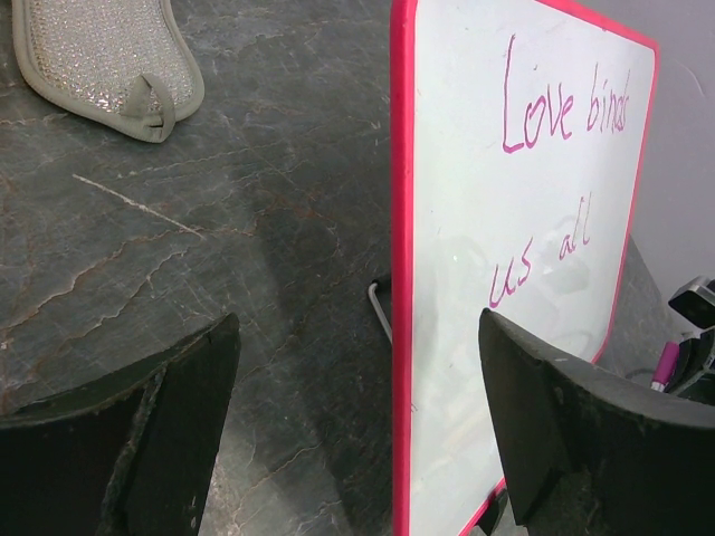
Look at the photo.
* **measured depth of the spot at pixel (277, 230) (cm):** 28
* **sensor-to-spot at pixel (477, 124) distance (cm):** 16
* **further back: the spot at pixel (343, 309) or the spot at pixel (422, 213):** spot at pixel (343, 309)
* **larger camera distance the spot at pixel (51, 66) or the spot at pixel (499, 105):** spot at pixel (51, 66)
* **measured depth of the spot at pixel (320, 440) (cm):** 24
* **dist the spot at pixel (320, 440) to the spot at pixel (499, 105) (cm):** 19
